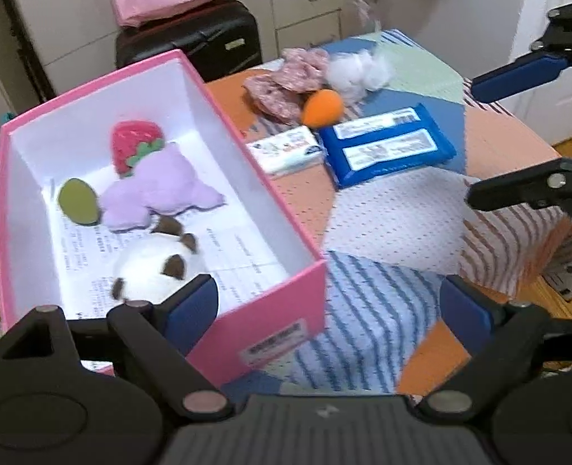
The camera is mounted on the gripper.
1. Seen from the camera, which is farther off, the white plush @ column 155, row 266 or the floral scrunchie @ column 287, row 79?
floral scrunchie
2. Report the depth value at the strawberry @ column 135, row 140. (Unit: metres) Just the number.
0.402
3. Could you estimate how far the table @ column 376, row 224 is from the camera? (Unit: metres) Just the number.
0.375
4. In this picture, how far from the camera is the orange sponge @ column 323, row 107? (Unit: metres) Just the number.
0.429
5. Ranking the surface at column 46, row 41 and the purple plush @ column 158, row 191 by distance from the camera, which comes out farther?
surface at column 46, row 41
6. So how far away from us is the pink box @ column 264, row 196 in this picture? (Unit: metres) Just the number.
0.294
